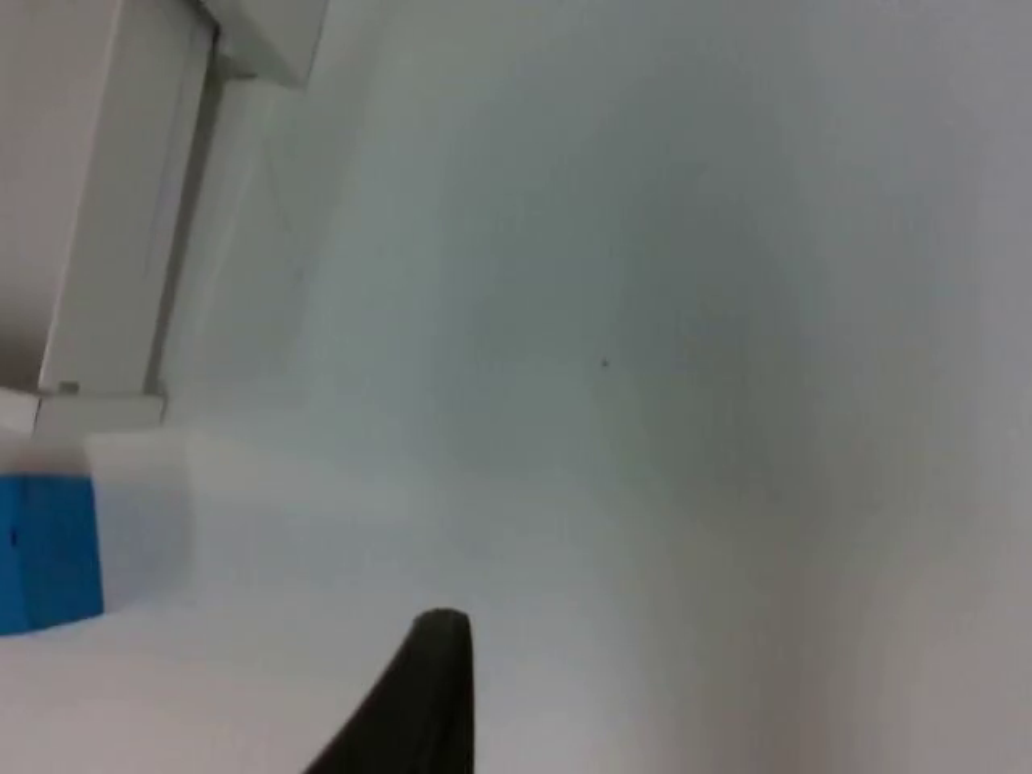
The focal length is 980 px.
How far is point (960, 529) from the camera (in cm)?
31.6
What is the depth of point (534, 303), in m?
0.339
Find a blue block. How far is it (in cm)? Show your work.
Position in the image: (52, 587)
Opposite edges: (51, 476), (51, 626)
Size in the image = 626 - 476 = 150 px
Real size ≈ 4.8 cm
Depth = focal length * real size / size in the image = 980 * 4.8 / 150 = 31.4 cm
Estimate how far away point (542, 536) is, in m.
0.328
